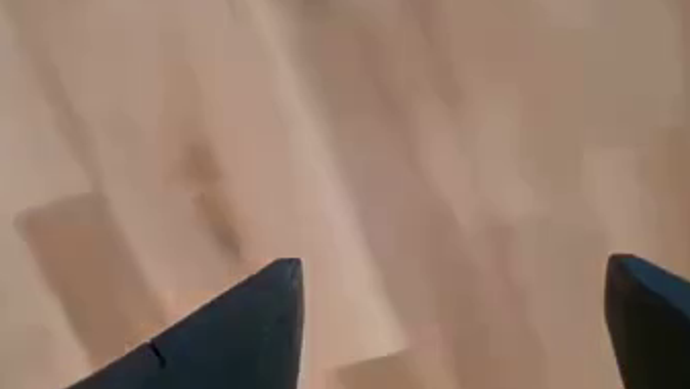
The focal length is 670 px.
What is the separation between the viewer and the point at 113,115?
25.9cm

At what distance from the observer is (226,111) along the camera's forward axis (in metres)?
0.251

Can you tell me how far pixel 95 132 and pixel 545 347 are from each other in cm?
19.5

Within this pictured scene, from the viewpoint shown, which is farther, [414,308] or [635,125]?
[414,308]

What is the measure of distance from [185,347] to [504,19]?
0.185 metres

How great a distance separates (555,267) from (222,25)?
6.06 inches

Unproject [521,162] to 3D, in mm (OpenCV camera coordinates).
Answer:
(65, -12, 241)

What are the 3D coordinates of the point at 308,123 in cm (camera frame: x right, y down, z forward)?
(-1.3, -2.6, 24.8)

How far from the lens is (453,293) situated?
0.857 ft

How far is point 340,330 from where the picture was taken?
0.273 metres

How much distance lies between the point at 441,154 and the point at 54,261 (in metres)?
0.164

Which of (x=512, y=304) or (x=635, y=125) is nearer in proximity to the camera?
(x=635, y=125)

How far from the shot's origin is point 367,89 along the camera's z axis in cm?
24.1

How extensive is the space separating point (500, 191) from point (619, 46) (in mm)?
67

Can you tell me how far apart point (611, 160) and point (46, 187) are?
0.715 ft

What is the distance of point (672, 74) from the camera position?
223 millimetres

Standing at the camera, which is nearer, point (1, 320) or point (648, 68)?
point (648, 68)

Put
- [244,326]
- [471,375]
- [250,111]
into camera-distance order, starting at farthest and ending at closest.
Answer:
1. [471,375]
2. [250,111]
3. [244,326]

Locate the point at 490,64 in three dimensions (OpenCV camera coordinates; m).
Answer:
(0.052, -0.046, 0.231)

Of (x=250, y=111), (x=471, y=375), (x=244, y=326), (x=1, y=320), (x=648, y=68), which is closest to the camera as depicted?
(x=244, y=326)

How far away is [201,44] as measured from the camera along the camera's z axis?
0.803 ft

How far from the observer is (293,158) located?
0.831ft

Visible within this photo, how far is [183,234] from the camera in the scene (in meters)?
0.270
